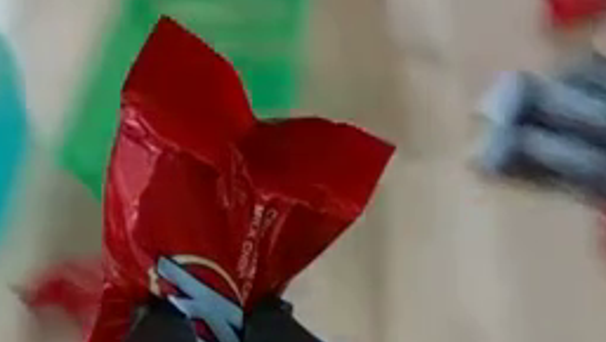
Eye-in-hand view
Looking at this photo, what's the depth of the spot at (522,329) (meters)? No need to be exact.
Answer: ~0.35 m.
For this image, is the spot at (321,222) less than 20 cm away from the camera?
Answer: Yep.
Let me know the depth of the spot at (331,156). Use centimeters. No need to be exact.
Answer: ~11 cm.
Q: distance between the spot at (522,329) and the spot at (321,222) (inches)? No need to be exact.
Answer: ~10 in.
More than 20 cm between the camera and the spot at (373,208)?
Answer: Yep.
